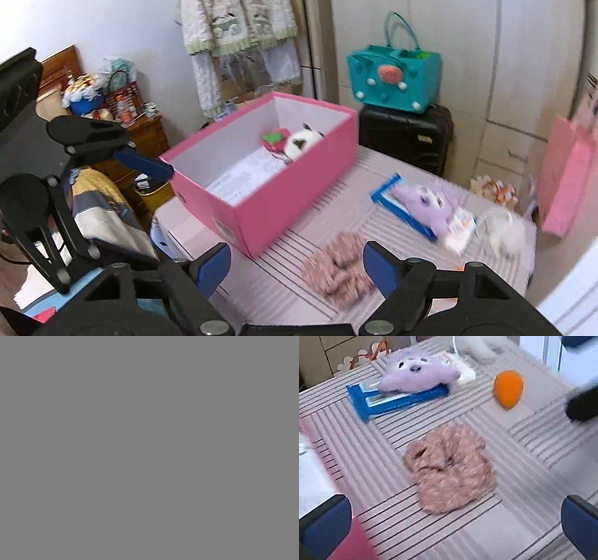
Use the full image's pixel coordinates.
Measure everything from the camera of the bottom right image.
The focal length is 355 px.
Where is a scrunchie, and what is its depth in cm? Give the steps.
Pixel: (451, 467)
Edges: (413, 480), (487, 453)
Span in the image = √((487 - 413)² + (480 - 453)²) = 79 px
True span ≈ 8.3 cm
Distance from the camera = focal length · true span / span in the image = 355 · 8.3 / 79 = 37.3 cm
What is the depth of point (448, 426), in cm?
42.7
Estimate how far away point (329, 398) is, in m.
0.51
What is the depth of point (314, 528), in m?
0.11
